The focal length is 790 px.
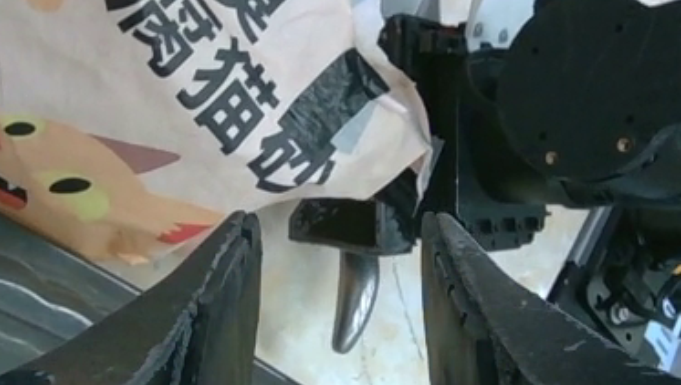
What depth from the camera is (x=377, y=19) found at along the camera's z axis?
10.02 inches

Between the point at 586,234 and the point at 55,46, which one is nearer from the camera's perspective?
the point at 55,46

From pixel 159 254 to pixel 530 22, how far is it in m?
0.144

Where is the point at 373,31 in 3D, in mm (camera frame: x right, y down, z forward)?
(11, -52, 254)

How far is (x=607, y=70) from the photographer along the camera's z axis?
21.8 cm

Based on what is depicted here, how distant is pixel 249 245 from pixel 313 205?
0.810ft

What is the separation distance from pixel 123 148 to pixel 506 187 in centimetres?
16.6

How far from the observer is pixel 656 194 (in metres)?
0.249

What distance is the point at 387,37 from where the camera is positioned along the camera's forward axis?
328 millimetres

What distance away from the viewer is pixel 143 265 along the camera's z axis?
29.3cm

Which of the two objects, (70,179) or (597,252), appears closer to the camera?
(70,179)

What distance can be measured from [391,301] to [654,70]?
0.270 metres

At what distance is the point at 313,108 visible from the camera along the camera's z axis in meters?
0.244

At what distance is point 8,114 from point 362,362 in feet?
0.871

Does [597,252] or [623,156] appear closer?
[623,156]

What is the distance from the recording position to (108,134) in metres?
0.224

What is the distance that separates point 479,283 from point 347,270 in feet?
0.913

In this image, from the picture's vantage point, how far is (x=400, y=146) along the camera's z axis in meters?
0.261

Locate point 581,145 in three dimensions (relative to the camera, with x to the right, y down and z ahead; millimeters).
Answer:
(68, -14, 222)

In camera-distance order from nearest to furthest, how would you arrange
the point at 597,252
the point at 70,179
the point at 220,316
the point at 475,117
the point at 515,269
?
the point at 220,316, the point at 70,179, the point at 475,117, the point at 515,269, the point at 597,252

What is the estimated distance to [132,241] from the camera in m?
0.264

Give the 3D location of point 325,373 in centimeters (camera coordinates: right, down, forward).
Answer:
(-0.8, 9.4, 42.2)

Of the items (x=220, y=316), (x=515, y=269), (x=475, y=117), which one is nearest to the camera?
(x=220, y=316)
